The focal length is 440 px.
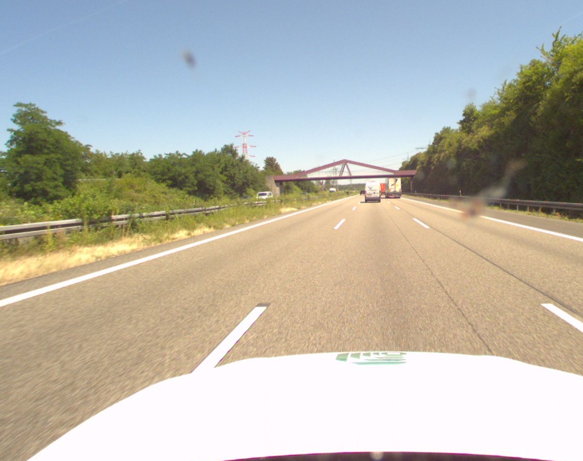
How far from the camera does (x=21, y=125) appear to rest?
50311 millimetres

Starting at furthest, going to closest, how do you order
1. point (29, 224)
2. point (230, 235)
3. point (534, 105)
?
point (534, 105), point (230, 235), point (29, 224)

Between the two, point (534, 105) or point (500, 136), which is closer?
point (534, 105)

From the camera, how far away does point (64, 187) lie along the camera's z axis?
176ft

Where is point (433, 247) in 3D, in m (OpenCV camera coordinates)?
(3.75, 0.44, 11.03)

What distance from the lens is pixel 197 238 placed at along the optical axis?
1510 centimetres

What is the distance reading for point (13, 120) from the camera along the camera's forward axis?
52.2 metres

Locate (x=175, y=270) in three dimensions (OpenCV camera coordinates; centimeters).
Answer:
(-217, 72, 923)

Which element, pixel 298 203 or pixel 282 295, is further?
pixel 298 203

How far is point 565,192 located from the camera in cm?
2459

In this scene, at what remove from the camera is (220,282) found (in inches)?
306

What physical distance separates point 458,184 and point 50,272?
5599 centimetres

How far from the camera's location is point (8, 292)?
306 inches

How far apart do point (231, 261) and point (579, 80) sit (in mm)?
26142

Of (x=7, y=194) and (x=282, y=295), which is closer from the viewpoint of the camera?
(x=282, y=295)

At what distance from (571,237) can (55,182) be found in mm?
50498

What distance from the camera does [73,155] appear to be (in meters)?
53.0

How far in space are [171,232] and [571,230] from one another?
45.7 feet

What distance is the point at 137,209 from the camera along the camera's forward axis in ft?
53.7

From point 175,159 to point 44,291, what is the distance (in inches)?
2924

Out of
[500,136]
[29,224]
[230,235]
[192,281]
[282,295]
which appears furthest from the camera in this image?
[500,136]

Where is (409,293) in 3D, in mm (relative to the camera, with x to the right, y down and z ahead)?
(1740, 885, 6225)

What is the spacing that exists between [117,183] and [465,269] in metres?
60.0
